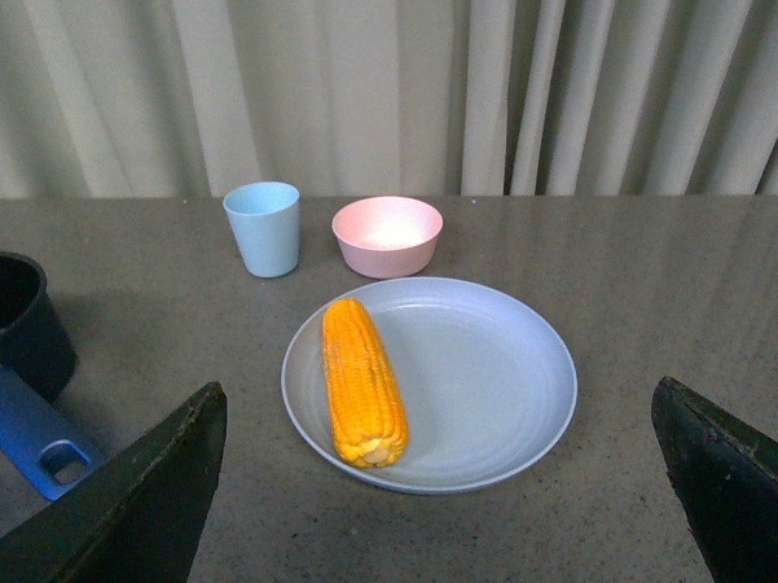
[request] Give the vector from the gripper fingertips to the corn in inches, in the camera frame with x right, y down, z forward.
[reply] [-1.2, 1.9, 10.2]
[request] Give the vector from the gripper fingertips to the pot handle in inches, in the camera frame with x right, y down, z forward.
[reply] [-8.0, 2.4, 6.7]
